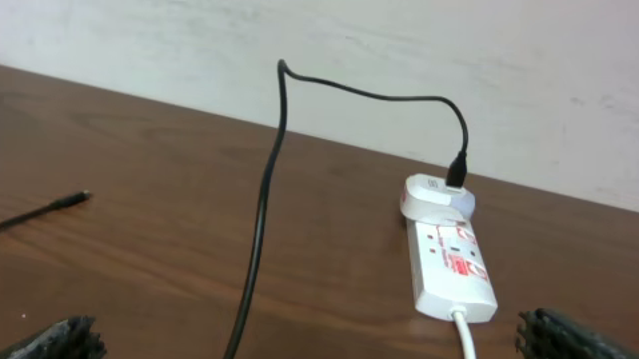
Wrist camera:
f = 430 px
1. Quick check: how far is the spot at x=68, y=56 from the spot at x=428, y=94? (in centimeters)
50.6 centimeters.
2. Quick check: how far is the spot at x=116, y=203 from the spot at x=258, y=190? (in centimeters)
14.2 centimeters.
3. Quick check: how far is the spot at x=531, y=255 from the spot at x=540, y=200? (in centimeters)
15.5 centimeters.
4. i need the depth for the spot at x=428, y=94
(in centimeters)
59.1 centimeters.
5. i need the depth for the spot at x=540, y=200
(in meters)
0.590 meters.
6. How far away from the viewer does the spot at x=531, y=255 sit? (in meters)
0.463 meters.
